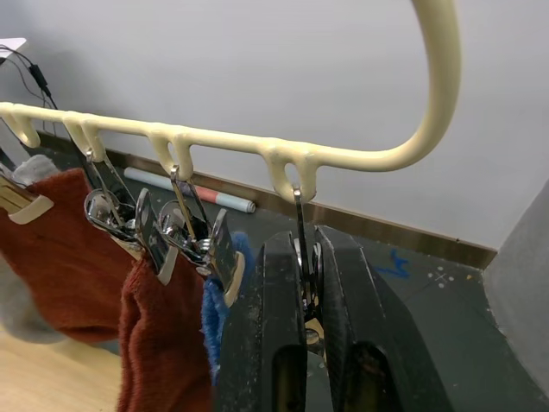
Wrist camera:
- Please report the distance between the lens and the spot at pixel (504, 326). [centimetres]
- 84.0 centimetres
- Is the spot at pixel (501, 258) nearer to the camera than the spot at pixel (326, 320), or the other way round?
- the spot at pixel (326, 320)
- Is the spot at pixel (457, 245) out past 62 centimetres from the camera?
- yes
- How long would a straight line from the spot at pixel (326, 320) to the spot at pixel (432, 112) be, in centimetres?
- 5.4 centimetres
- Judging from the image, how far is the spot at pixel (238, 317) from the spot at pixel (504, 326), in centimetres?
- 101.4 centimetres
- Range to the spot at pixel (378, 238), in centimetres?
- 107.6 centimetres
- how far away is the spot at pixel (238, 317) from the camera in this shot
[centimetres]
- 6.7 centimetres
- Would you say the spot at pixel (432, 112) lies more than 10 centimetres from where the camera is?
- no
